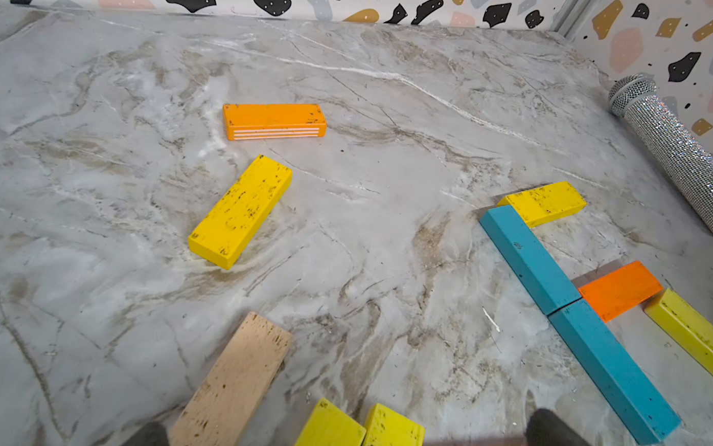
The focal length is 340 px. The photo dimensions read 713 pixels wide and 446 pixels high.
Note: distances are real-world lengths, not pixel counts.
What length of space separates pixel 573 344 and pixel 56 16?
0.52m

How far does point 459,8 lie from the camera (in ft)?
1.90

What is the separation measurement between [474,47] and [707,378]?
437 mm

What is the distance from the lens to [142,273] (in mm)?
202

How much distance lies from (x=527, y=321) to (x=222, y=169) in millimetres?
256

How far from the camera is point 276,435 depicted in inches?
6.84

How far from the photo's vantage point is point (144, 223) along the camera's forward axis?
22.1 centimetres

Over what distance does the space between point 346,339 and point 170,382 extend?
0.10 metres

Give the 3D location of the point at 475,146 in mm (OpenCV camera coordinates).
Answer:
(124, -74, 377)

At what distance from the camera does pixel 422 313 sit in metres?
0.24

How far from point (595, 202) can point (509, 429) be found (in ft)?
0.86

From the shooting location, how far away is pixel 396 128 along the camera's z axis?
359 mm

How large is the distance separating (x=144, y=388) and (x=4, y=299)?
0.298ft

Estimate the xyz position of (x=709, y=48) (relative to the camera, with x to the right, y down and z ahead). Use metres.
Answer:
(0.509, -0.236, 0.549)

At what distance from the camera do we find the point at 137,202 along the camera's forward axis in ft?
0.75

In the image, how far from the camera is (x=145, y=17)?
1.156 feet

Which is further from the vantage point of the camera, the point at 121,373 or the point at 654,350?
the point at 654,350

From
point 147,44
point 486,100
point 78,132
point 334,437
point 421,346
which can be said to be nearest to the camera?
point 334,437

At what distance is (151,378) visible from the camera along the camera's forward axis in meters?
0.17

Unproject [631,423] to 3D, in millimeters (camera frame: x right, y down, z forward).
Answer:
(179, 123, 231)

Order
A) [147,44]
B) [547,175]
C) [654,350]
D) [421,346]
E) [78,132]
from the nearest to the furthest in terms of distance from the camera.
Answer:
1. [421,346]
2. [78,132]
3. [654,350]
4. [147,44]
5. [547,175]

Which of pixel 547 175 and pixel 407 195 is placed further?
pixel 547 175

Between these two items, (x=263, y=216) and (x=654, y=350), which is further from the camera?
(x=654, y=350)
